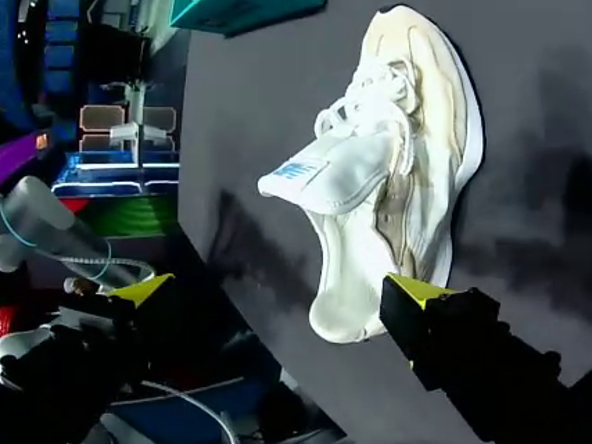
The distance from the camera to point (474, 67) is 192 millimetres.
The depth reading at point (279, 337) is 520 millimetres.
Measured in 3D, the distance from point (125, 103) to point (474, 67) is 7105 millimetres.
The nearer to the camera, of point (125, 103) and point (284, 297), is point (284, 297).
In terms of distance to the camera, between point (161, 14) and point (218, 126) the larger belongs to point (161, 14).
